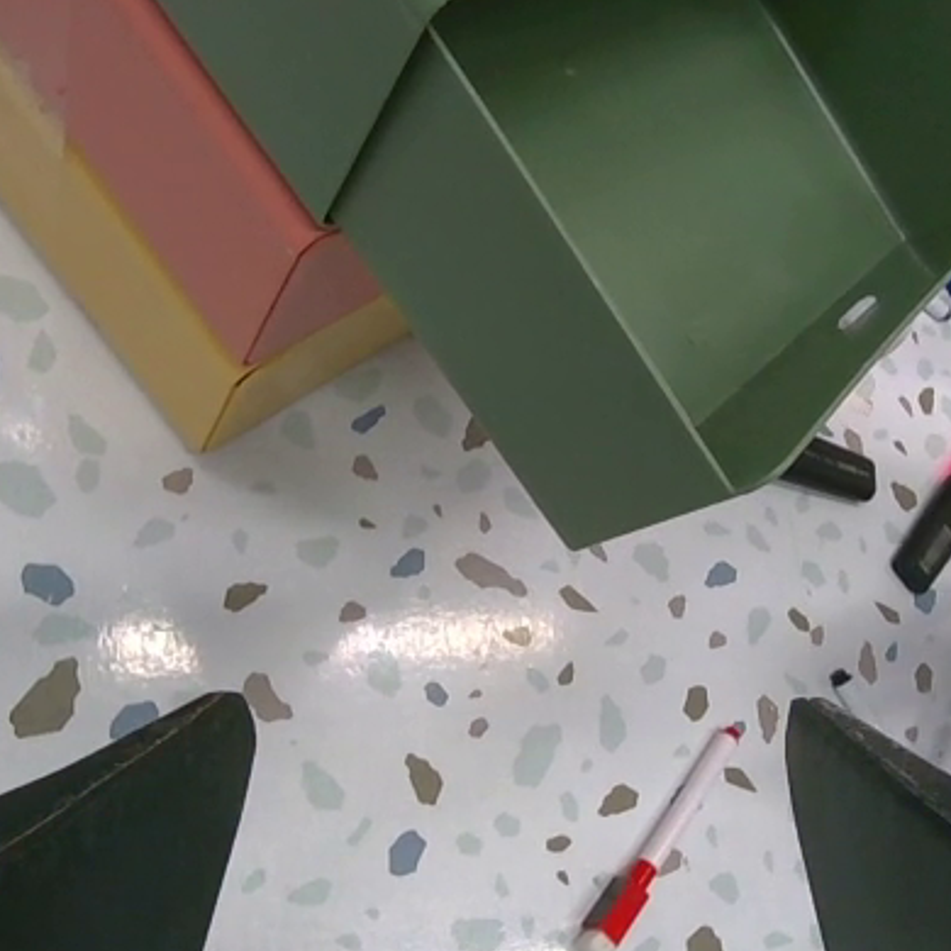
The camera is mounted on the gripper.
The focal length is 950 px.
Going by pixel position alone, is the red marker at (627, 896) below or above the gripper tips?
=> The red marker at (627, 896) appears below the gripper tips in the photo.
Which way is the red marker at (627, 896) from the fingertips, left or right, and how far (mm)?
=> Something like 30 mm to the right.
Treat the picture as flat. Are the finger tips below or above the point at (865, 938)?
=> In the picture, the finger tips are above the point at (865, 938).
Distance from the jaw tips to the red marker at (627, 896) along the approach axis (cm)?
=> Roughly 5.9 cm.
